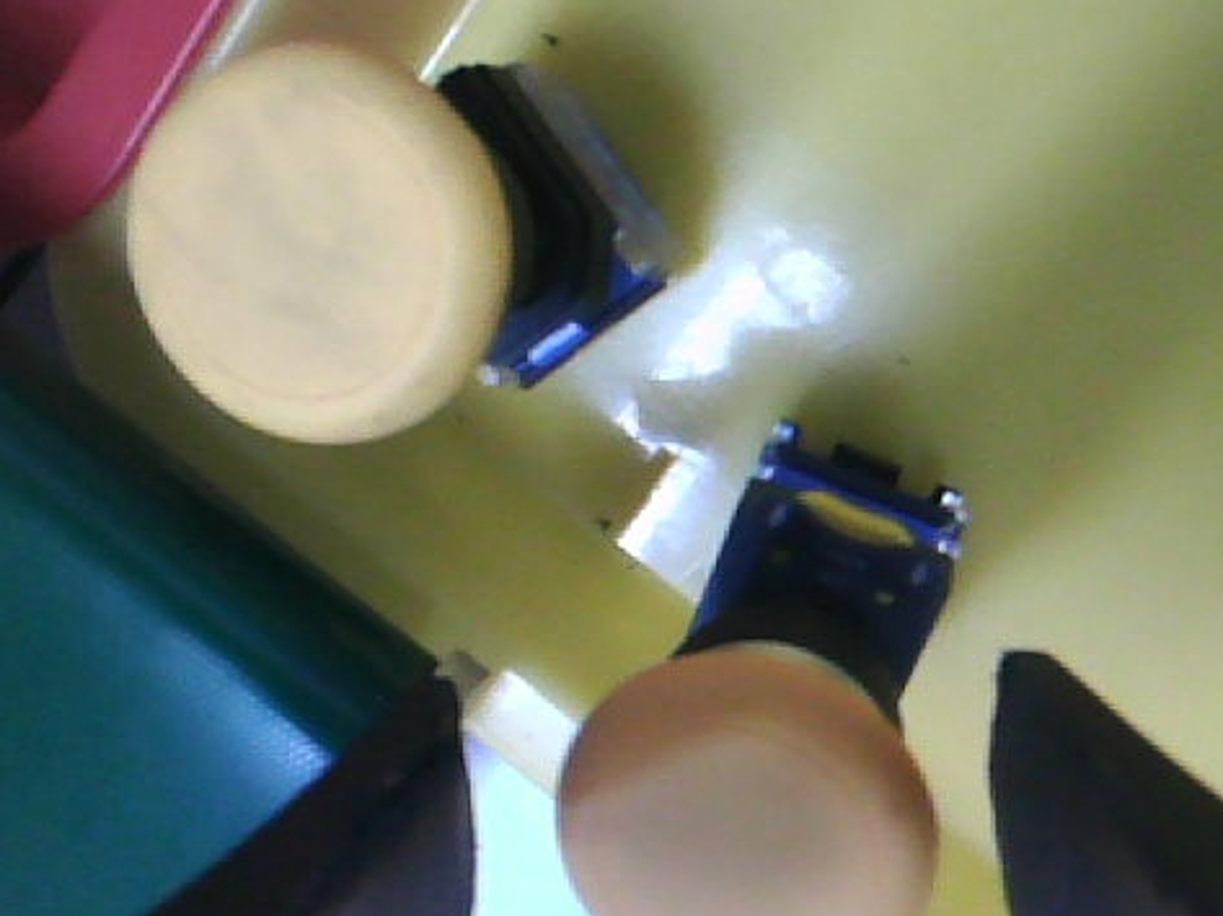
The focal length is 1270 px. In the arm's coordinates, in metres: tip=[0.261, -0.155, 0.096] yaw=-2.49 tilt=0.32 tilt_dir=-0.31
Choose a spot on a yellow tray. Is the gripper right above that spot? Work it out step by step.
Yellow tray: pixel (1100, 174)
Spot straight below the gripper: (751, 763)
Offset right in the picture ≈ 0.038 m
Offset up in the picture ≈ 0.058 m
Picture right, in the arm's axes = (cos(yaw), sin(yaw)) = (cos(-2.49), sin(-2.49)) = (-0.795, -0.606)
Picture up, in the arm's axes = (-sin(yaw), cos(yaw)) = (0.606, -0.795)
Move = offset right × picture right + offset up × picture up = 0.038 × (-0.795, -0.606) + 0.058 × (0.606, -0.795) = (0.005, -0.069) m
Goal = tip + move = (0.261, -0.155) + (0.005, -0.069) = (0.266, -0.224) m
Distance to move = √(0.005² + (-0.069)²) = 0.069 m
Lined up (within 0.02 m)? 0.069 ≥ 0.02, so no
